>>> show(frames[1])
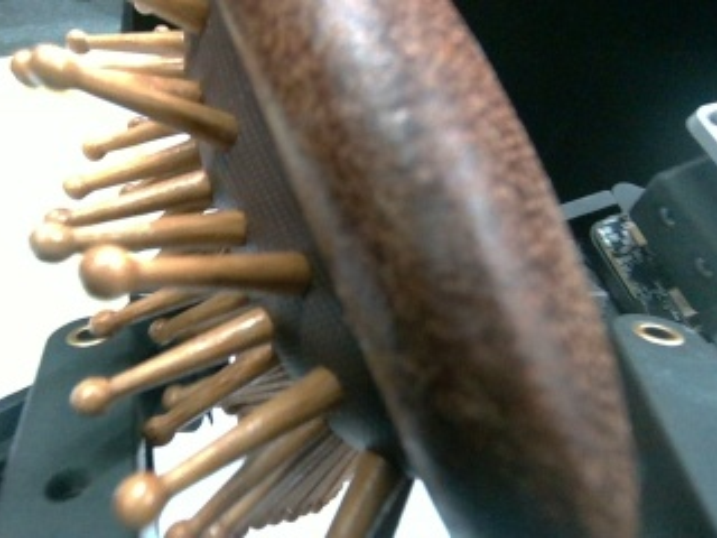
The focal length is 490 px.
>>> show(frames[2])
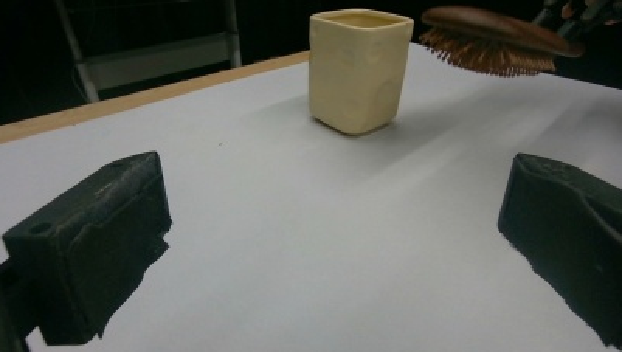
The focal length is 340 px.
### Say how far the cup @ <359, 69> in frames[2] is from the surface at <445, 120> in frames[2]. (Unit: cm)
Estimated: 14.9 centimeters.

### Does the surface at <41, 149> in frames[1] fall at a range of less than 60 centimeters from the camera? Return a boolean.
True

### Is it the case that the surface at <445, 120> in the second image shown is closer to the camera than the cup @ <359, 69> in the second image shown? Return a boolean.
False

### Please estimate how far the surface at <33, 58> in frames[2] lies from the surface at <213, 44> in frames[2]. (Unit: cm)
Roughly 75.4 centimeters.

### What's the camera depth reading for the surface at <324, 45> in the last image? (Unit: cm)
32.3 centimeters from the camera.

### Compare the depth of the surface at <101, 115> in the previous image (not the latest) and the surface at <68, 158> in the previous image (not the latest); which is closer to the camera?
The surface at <68, 158> in the previous image (not the latest), I think.

